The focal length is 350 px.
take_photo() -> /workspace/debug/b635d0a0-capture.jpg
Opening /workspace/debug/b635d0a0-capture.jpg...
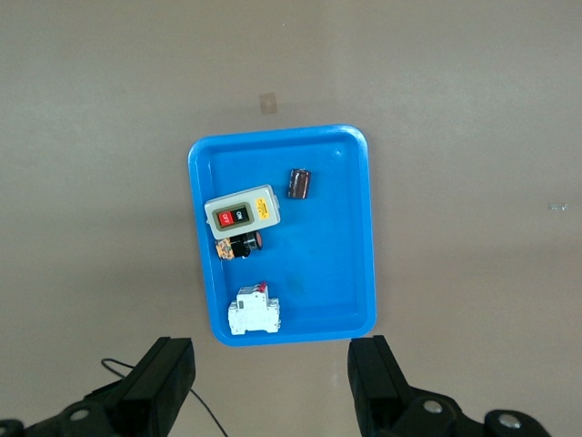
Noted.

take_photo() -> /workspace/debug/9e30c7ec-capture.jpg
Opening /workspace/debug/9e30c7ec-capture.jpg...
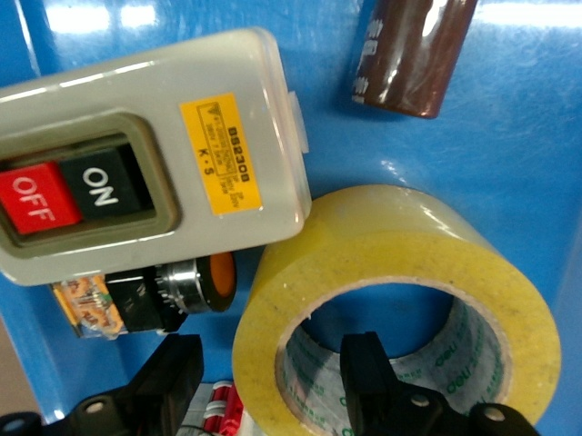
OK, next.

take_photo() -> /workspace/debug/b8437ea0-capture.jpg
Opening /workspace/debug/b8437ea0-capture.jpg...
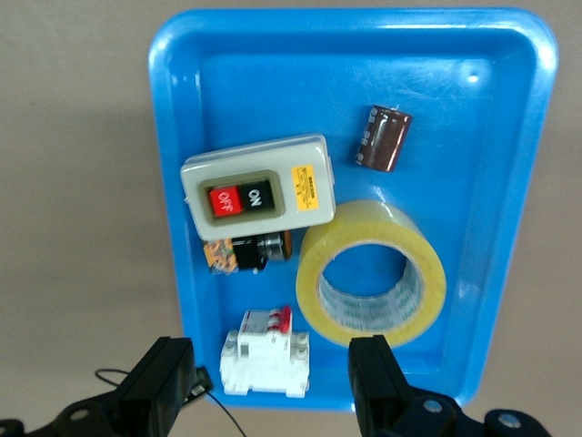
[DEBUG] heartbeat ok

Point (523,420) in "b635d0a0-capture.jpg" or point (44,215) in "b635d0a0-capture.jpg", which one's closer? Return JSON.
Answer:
{"answer": "point (523,420) in \"b635d0a0-capture.jpg\""}
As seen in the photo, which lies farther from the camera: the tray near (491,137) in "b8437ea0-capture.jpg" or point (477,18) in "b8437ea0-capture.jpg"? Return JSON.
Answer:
{"answer": "tray near (491,137) in \"b8437ea0-capture.jpg\""}
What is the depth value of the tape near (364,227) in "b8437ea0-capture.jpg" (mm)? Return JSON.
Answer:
{"answer_mm": 247}
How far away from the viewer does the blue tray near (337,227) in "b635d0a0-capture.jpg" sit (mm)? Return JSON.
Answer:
{"answer_mm": 561}
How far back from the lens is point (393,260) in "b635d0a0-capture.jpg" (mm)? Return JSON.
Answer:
{"answer_mm": 570}
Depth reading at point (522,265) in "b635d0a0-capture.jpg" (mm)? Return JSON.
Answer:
{"answer_mm": 567}
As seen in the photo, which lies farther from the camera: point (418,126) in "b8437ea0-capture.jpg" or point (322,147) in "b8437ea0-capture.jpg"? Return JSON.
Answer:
{"answer": "point (418,126) in \"b8437ea0-capture.jpg\""}
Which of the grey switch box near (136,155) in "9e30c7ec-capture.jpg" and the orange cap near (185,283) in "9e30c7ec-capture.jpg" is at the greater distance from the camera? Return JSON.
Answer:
{"answer": "orange cap"}
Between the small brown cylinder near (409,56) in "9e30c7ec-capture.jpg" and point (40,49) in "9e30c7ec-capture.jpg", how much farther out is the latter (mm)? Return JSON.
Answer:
{"answer_mm": 27}
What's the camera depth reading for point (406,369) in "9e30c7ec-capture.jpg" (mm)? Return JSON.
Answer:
{"answer_mm": 170}
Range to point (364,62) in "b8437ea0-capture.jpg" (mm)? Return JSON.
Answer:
{"answer_mm": 251}
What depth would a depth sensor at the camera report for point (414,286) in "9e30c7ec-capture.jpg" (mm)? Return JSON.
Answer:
{"answer_mm": 163}
